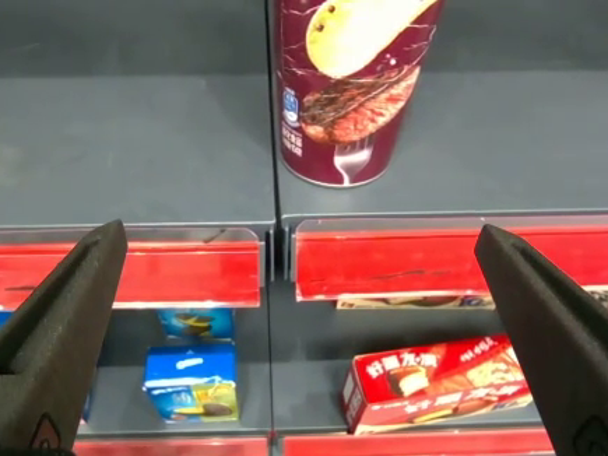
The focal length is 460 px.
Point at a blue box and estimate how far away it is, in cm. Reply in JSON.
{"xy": [192, 371], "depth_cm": 48.9}
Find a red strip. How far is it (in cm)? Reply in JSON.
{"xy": [508, 441], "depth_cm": 57.7}
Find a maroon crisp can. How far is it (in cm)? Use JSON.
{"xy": [352, 42], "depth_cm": 19.7}
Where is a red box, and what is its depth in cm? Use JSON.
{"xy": [418, 385], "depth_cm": 49.6}
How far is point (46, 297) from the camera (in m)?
0.091
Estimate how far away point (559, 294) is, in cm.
9.6
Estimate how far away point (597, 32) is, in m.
0.353
